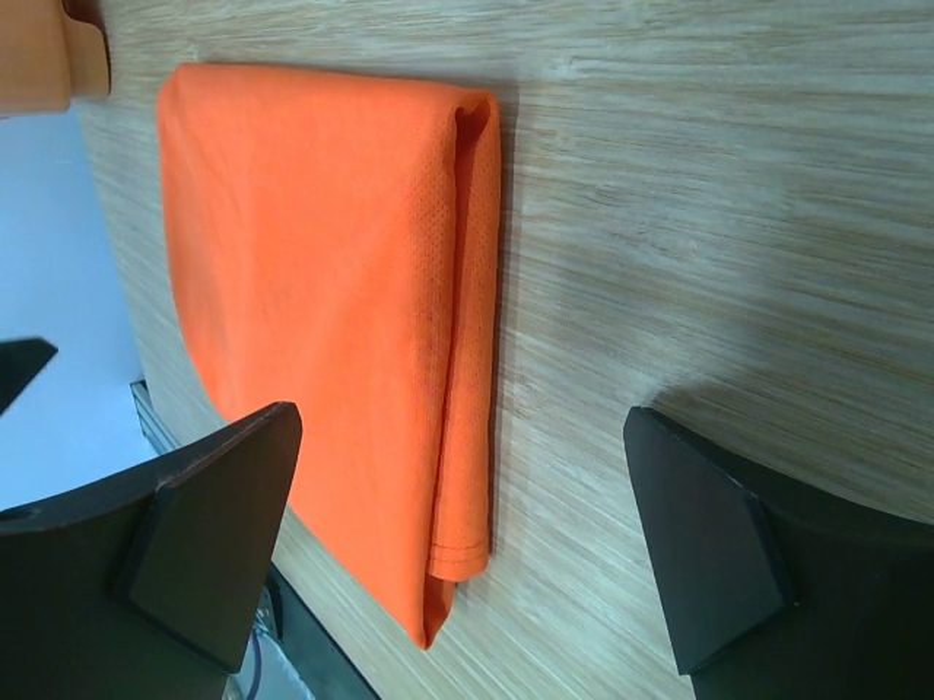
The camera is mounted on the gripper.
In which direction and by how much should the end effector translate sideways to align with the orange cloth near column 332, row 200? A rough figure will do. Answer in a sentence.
My estimate is 4 cm to the left.

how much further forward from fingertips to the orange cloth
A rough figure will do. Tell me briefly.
8 cm in the pointing direction.

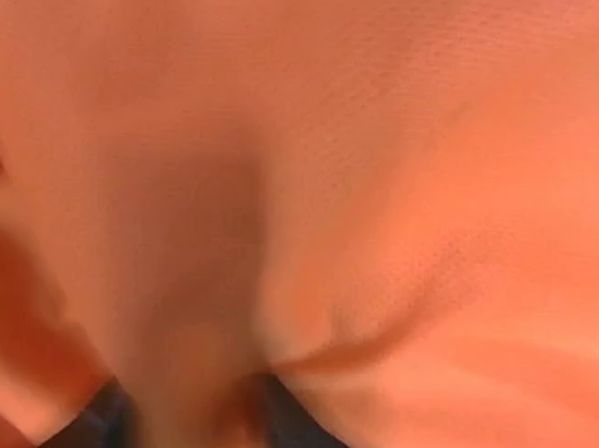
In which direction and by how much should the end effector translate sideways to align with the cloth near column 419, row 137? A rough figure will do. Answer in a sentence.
My estimate is 4 cm to the right.

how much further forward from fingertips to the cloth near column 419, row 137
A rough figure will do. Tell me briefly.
3 cm in the pointing direction.

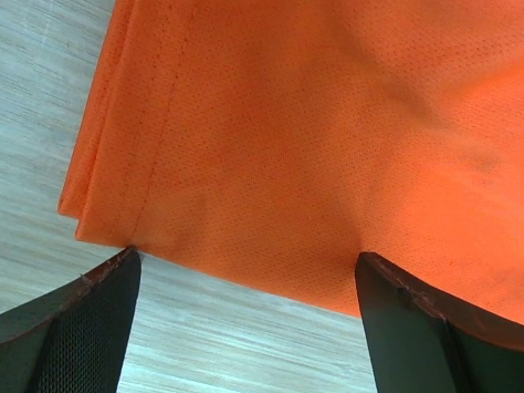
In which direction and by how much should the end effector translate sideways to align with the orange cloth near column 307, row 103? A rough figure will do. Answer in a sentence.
My estimate is 2 cm to the right.

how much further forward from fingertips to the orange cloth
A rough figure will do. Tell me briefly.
3 cm in the pointing direction.

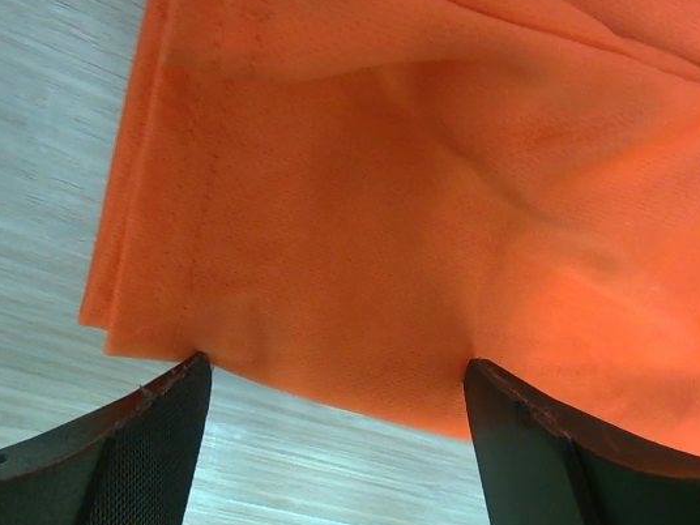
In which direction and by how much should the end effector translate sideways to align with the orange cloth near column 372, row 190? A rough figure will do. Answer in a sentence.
My estimate is 1 cm to the right.

